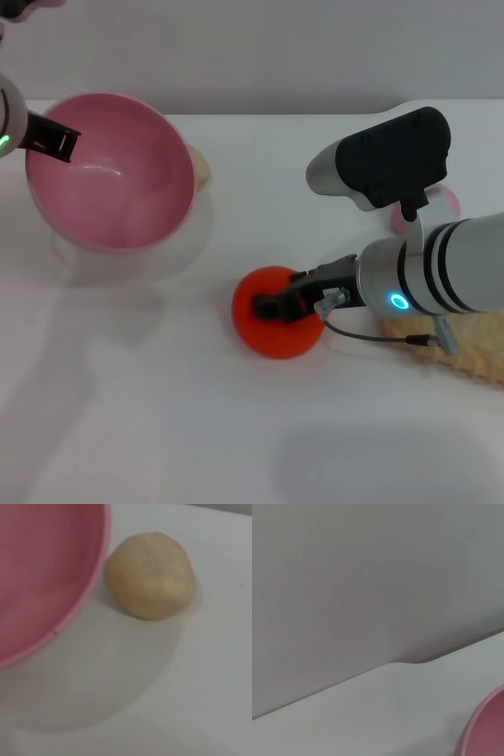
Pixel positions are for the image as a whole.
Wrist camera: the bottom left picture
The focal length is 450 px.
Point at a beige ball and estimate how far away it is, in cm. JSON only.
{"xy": [150, 575], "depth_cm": 28.3}
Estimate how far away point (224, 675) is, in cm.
28.5
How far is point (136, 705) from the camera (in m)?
0.28
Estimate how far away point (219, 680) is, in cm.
28.4
